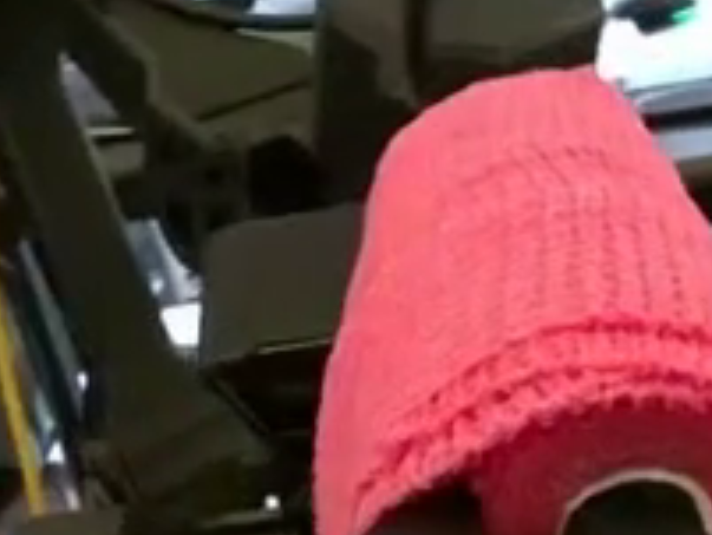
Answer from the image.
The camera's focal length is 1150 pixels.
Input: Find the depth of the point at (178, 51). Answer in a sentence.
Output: The depth is 41.1 centimeters.
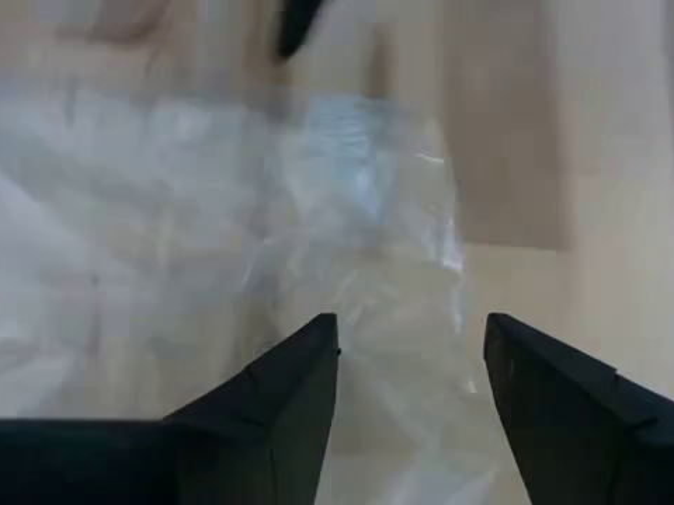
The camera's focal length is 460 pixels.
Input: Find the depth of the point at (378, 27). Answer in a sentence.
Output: The depth is 16.7 centimeters.
